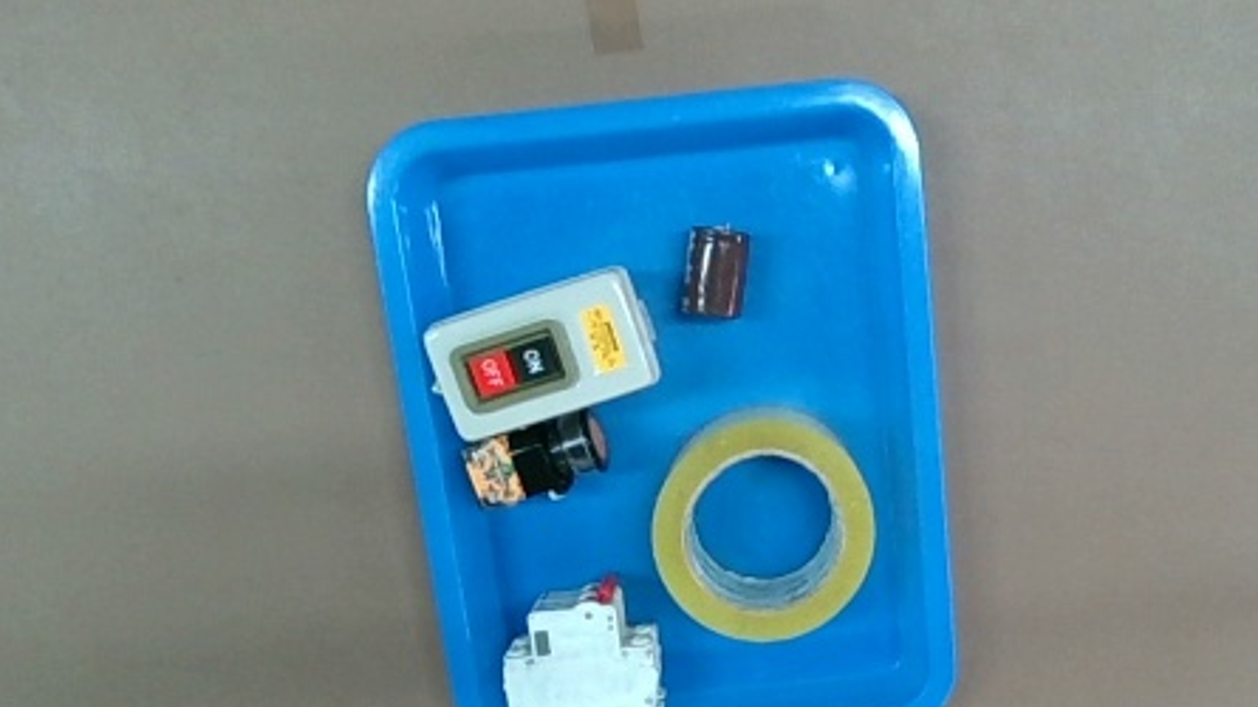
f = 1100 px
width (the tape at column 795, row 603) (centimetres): 11
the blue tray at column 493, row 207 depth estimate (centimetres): 55
